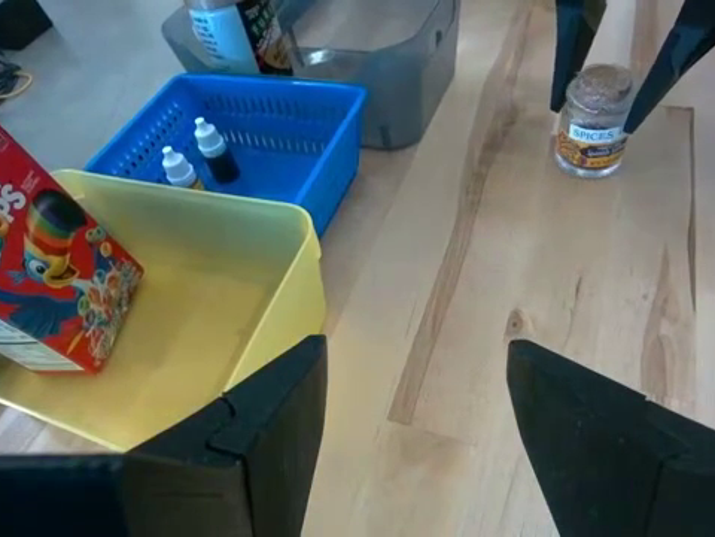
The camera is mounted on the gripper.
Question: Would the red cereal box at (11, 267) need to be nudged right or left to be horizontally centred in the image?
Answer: right

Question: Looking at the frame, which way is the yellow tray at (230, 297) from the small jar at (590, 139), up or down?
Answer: down

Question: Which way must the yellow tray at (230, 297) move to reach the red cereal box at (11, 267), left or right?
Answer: left

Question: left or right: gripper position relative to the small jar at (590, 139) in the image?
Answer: left

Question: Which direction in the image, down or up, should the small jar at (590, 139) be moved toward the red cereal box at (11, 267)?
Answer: down

